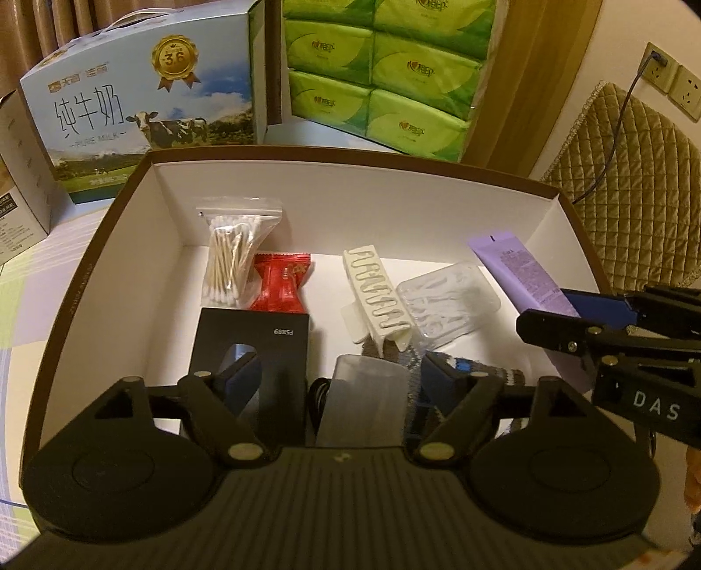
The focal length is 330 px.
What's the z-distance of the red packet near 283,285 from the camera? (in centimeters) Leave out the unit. 25.2
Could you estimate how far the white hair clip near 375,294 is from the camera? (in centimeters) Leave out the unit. 23.6
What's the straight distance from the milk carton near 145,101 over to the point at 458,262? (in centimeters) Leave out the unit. 35.5
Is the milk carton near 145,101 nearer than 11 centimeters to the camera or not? No
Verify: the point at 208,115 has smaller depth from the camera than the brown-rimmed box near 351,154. No
